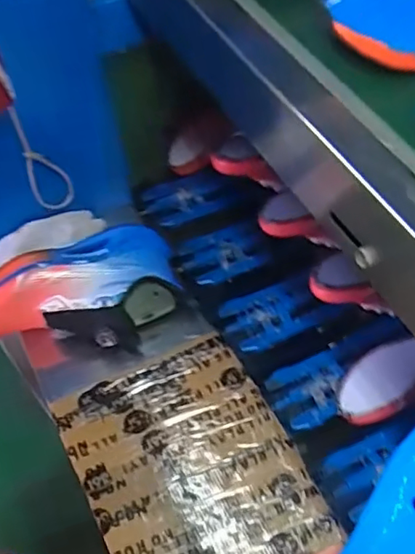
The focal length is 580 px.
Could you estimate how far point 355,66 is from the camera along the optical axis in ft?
1.663

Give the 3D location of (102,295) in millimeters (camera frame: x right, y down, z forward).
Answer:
(-133, 28, 765)

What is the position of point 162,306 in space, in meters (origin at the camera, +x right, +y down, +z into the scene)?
(-0.060, 0.042, 0.796)

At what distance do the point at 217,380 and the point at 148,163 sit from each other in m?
0.469

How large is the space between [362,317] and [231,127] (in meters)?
0.389

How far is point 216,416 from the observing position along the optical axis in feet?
2.331

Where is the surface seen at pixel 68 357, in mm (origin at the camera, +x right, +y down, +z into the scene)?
(-194, 117, 828)

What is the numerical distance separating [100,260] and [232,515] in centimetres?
36.7

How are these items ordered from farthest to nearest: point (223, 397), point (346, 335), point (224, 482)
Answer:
point (346, 335) > point (223, 397) > point (224, 482)

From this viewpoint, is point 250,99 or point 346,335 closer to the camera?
point 346,335

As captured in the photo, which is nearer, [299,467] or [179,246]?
[299,467]

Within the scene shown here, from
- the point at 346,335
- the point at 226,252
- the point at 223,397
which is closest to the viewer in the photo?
the point at 223,397

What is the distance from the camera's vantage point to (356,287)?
2.426 ft

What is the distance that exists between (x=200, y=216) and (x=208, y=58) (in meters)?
0.248

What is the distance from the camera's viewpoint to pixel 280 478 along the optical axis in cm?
65.1

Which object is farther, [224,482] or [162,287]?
[162,287]

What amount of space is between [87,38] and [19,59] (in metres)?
0.086

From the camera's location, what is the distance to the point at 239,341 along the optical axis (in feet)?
2.704

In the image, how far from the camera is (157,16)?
0.763 meters

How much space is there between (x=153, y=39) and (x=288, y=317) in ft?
1.320

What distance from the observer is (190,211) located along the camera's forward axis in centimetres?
99.7

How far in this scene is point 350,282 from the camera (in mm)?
745

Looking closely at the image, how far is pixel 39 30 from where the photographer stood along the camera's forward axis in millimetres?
765
